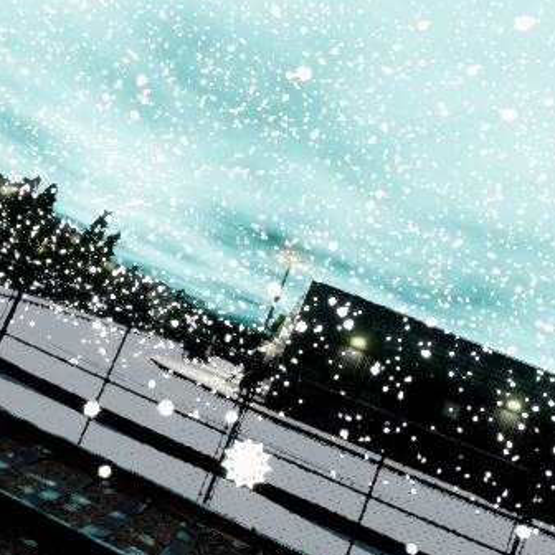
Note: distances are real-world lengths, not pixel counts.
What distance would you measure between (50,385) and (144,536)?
21.3 feet

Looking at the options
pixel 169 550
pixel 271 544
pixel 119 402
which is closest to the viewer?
pixel 169 550

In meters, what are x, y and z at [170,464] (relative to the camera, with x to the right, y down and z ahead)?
(-1.79, 3.16, 8.57)

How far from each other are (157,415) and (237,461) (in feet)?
34.3

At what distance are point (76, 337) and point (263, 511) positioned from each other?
2291cm

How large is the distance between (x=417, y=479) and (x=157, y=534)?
2286cm

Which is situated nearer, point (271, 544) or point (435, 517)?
point (271, 544)

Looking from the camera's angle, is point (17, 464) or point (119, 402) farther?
point (119, 402)

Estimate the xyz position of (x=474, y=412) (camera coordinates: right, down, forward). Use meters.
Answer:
(11.20, 7.85, 30.50)

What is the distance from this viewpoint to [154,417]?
11476mm

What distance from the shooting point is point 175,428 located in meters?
11.2

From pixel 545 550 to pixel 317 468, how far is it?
11.2 m

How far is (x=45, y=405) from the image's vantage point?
29.8ft

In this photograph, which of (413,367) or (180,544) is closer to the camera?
(180,544)

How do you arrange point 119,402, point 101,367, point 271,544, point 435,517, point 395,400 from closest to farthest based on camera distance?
point 271,544
point 119,402
point 435,517
point 101,367
point 395,400

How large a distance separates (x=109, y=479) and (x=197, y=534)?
1236mm

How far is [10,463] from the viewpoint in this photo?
5.27m

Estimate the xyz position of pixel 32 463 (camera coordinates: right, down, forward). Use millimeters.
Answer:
(-2687, 2053, 5539)

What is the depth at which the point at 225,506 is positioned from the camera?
7474 mm

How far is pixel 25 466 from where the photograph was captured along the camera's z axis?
539 cm

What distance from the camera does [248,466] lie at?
2069 mm

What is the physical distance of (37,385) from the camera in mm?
10491

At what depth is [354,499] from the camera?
1154cm
